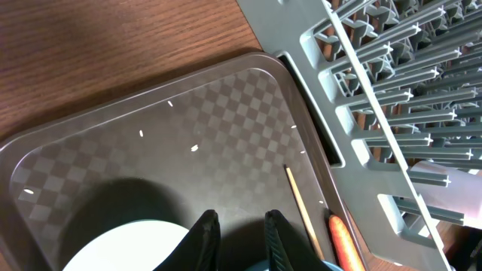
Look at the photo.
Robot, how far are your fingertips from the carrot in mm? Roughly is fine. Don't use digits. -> Two hundred sixty-six millimetres
